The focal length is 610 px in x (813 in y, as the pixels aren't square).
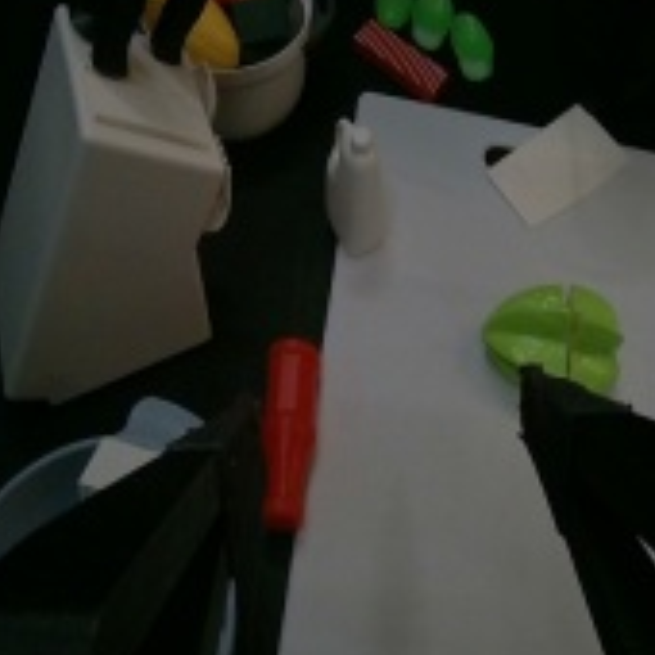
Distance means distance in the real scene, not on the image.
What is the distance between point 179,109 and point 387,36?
0.226 metres

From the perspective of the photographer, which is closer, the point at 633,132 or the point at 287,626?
the point at 287,626

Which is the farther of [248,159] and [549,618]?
[248,159]

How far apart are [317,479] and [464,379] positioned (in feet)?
0.315

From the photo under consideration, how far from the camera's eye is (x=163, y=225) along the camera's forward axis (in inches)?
11.81

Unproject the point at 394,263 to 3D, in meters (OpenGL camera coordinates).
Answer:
(0.043, 0.030, -0.382)

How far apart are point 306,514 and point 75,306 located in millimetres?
139

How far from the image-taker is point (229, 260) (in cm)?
38.5

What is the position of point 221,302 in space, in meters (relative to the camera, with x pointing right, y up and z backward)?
(-0.063, 0.011, -0.373)

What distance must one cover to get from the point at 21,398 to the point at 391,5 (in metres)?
0.344

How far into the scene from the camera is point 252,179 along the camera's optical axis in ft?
1.356

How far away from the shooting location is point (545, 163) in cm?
42.1

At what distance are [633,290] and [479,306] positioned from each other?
106 millimetres

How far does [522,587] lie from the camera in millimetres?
301

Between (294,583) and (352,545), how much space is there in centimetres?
3.2

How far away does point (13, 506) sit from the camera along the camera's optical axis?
11.04 inches

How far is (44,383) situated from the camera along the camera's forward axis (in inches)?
12.90

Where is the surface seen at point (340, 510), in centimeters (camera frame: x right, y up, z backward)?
(0.8, -7.2, -31.8)

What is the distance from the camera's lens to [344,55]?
46.9 cm

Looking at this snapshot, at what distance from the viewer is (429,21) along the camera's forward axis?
0.477m

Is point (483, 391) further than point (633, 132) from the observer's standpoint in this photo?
No
